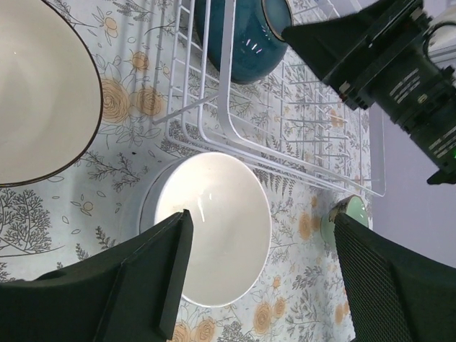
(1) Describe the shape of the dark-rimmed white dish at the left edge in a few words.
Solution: Round, partly cut off
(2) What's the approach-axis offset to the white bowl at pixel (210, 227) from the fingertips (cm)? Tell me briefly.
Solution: Roughly 7.1 cm.
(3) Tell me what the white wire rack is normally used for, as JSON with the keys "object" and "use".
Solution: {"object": "white wire rack", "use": "holding dishes while they dry"}
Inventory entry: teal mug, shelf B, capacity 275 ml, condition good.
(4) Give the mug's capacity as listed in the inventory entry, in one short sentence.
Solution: The listed capacity is 275 ml.
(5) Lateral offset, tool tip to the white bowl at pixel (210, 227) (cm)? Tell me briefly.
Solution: Roughly 5.0 cm to the left for the white bowl at pixel (210, 227).
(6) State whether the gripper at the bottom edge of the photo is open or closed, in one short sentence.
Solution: The gripper is open.
